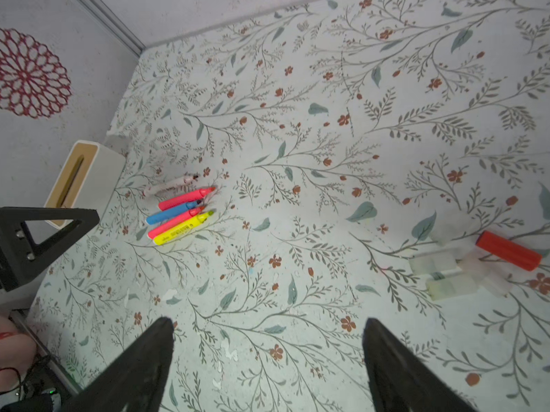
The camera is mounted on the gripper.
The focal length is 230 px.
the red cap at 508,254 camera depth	8.0 inches
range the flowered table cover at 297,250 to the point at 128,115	22.0 inches
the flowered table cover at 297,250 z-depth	11.5 inches
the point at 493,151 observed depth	9.3 inches
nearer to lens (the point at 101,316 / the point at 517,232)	the point at 517,232
